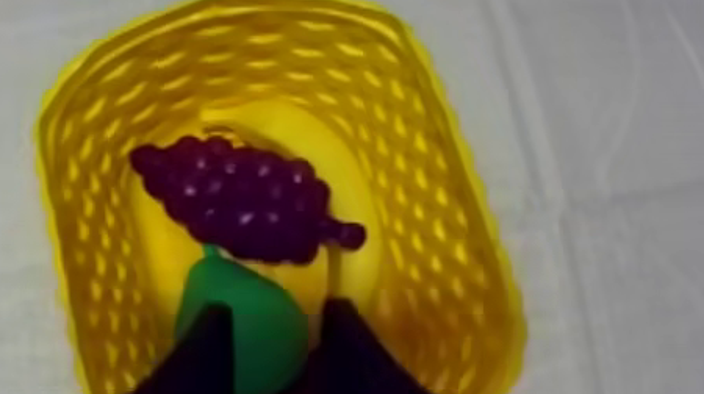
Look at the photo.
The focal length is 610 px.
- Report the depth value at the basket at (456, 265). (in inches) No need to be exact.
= 11
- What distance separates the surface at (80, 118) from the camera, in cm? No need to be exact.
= 26
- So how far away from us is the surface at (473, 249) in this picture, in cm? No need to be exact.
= 27
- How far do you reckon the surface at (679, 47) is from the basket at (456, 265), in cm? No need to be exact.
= 30
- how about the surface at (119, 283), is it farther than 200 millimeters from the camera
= yes
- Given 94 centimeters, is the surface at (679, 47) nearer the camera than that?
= yes
